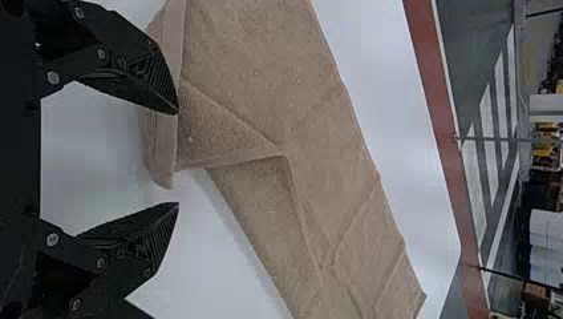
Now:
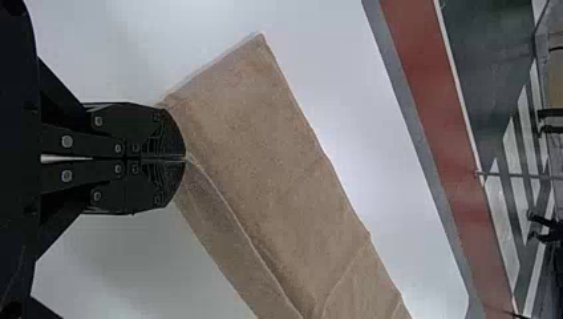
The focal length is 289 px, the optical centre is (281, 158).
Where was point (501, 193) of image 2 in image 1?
[475, 156]
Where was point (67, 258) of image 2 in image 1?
[68, 189]
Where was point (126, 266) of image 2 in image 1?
[140, 202]
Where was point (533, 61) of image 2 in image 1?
[510, 28]
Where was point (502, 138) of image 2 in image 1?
[479, 104]
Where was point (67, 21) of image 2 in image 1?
out of view
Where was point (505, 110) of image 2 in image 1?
[483, 76]
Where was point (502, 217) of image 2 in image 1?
[475, 180]
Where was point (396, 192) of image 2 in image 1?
[407, 138]
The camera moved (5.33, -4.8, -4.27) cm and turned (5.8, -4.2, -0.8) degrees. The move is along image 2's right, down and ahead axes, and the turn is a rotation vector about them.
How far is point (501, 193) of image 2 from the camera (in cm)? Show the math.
Match in image 1: (475, 156)
Lens distortion: small
With the camera's turn undone = (475, 156) rotated by (-5.8, 4.2, 0.8) degrees = (508, 189)
Parallax in x = 508 - 501 = 7 px, too small to triangulate
Depth by eye ≈ 379.9 cm
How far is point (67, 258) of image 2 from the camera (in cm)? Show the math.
Match in image 1: (68, 189)
Lens distortion: small
With the camera's turn undone = (68, 189) rotated by (-5.8, 4.2, 0.8) degrees = (96, 214)
Parallax in y = 214 - 258 = -44 px
Pixels from centre = 214 - 158 = 56 px
Depth = (focal length × move down - pixels from centre × move ahead) / parallax = (289 × (-4.8) - 56 × (-4.27)) / (-44) = (-1387.2 - (-239.12)) / (-44) = -1148.08 / (-44) = 26.1 cm
